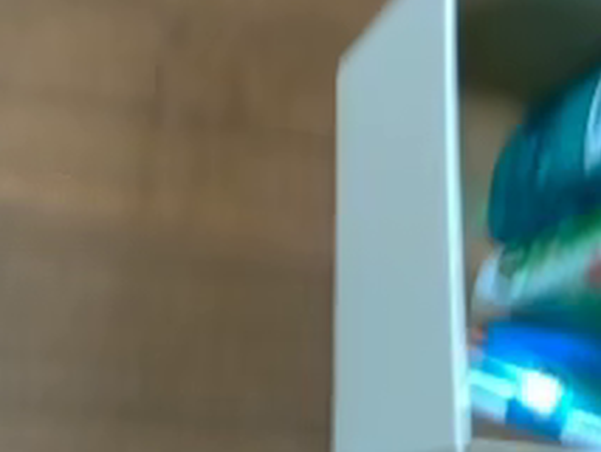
* **sensor-to-point at (492, 170) distance:** 0.442 meters
* **viewer distance to the point at (517, 12):** 0.378 meters
* **the point at (88, 24) observed depth:** 0.399 meters
* **the point at (139, 396) camera range:** 0.353 meters
